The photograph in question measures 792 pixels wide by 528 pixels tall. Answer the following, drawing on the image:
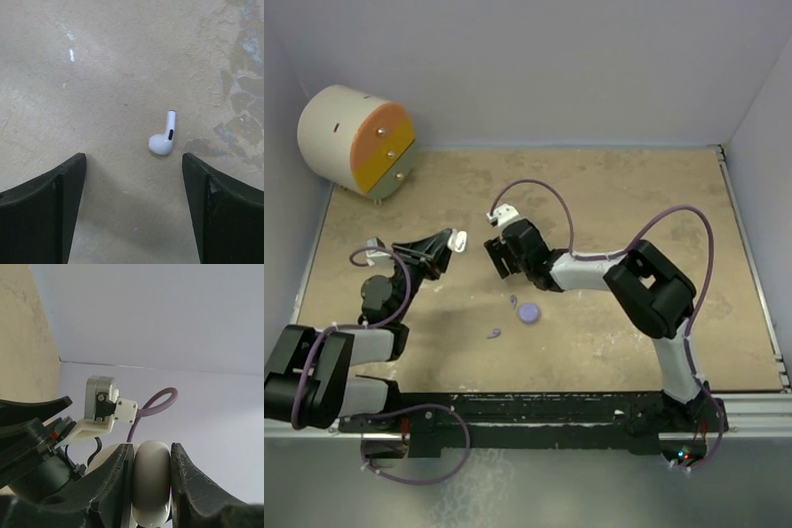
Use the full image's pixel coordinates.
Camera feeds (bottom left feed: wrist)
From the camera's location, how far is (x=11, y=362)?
50.1cm

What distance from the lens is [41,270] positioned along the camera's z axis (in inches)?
24.09

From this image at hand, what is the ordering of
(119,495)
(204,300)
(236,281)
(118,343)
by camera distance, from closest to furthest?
1. (119,495)
2. (236,281)
3. (204,300)
4. (118,343)

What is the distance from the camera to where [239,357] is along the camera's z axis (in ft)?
3.062

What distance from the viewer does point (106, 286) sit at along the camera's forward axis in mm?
650

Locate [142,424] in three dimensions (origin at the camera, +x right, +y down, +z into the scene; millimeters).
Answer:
(40, 101, 934)

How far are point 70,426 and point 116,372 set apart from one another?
752 millimetres

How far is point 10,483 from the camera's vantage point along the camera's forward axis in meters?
0.244

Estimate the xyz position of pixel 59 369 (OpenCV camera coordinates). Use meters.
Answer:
(-0.242, -0.090, 0.940)

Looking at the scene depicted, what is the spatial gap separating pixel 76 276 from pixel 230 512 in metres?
0.674

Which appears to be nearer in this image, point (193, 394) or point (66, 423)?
point (66, 423)

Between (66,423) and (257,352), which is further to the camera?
(257,352)

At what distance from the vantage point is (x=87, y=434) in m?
0.245

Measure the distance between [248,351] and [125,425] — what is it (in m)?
0.502

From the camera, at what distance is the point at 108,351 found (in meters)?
0.926

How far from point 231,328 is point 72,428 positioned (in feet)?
2.187

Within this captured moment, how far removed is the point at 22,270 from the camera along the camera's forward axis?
53.6 centimetres

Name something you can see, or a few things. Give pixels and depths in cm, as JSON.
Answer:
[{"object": "whitish round charging case", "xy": [150, 483], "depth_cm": 12.7}]
